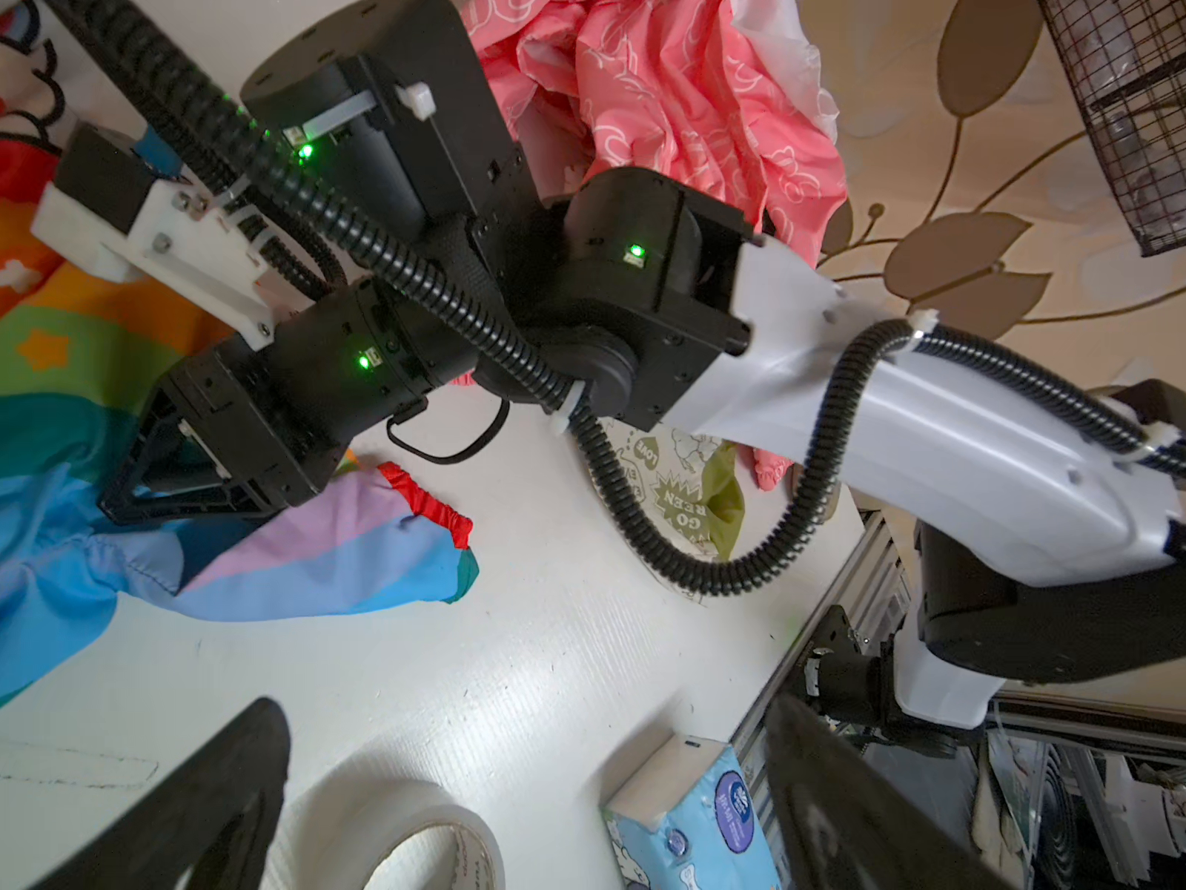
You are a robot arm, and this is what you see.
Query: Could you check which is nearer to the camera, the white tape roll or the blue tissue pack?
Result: The white tape roll and the blue tissue pack differ in depth, and the closer of them is the white tape roll.
